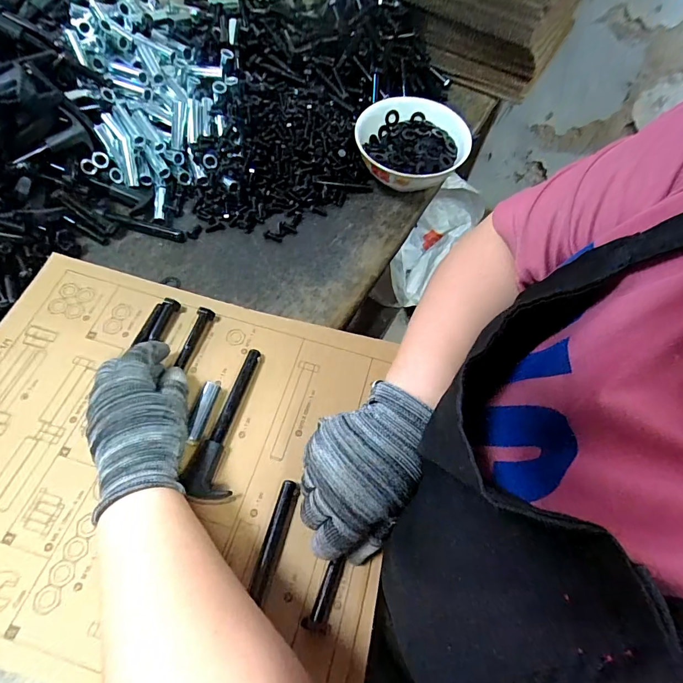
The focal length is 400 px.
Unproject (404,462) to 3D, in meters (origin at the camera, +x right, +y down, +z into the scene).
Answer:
(0.041, 0.080, 0.263)

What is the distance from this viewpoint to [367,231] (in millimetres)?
476

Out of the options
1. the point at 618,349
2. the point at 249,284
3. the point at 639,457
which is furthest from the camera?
the point at 249,284

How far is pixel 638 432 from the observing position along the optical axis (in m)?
0.16

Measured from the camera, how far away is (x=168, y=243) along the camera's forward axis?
0.44 m

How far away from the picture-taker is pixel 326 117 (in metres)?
0.49

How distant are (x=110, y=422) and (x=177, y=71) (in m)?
0.42

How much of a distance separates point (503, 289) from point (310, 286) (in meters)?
0.20

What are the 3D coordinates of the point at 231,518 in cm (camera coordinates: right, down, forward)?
(-8.5, 13.7, 30.7)

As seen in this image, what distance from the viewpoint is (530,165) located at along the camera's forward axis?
1.05m

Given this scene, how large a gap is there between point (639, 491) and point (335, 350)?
10.39 inches

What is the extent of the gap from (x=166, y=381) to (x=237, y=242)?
0.648 ft

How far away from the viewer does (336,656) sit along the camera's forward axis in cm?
26.7

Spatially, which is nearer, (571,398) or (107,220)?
(571,398)

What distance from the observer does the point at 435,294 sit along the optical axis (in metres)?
0.32

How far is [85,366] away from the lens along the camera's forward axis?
35.8cm

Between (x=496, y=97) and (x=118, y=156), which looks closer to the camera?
(x=118, y=156)

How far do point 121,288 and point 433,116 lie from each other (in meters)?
0.42

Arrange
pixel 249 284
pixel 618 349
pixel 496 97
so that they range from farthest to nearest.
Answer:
pixel 496 97
pixel 249 284
pixel 618 349

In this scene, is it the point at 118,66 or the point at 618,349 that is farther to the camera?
the point at 118,66

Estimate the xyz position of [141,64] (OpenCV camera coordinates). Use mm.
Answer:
(-231, -320, 461)

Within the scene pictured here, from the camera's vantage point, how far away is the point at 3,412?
0.33 meters

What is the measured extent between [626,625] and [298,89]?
0.57 metres
